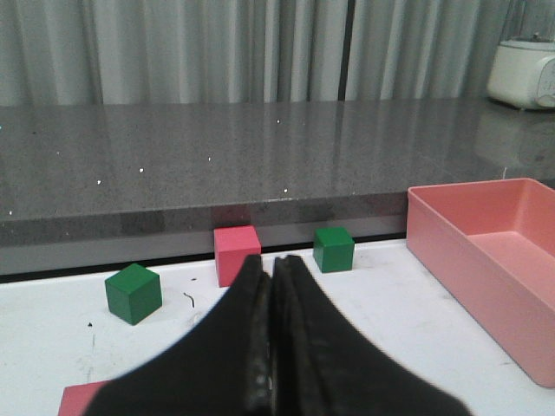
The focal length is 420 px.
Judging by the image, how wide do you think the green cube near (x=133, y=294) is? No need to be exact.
0.07 metres
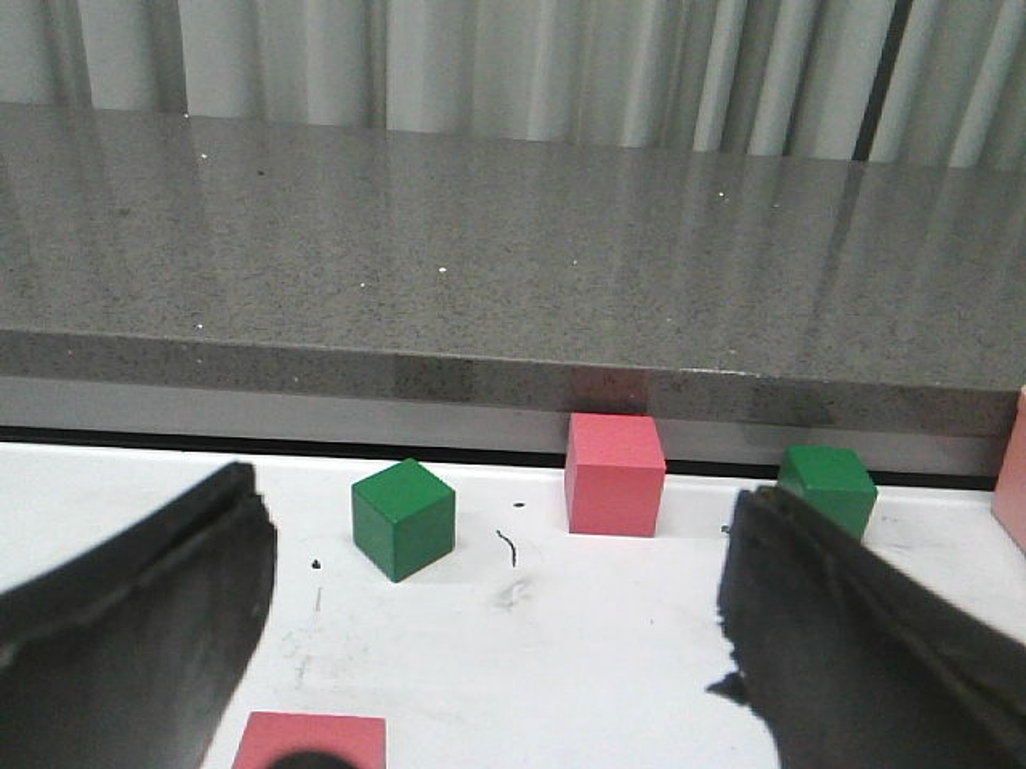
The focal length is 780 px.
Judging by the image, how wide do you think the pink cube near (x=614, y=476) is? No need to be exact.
0.07 metres
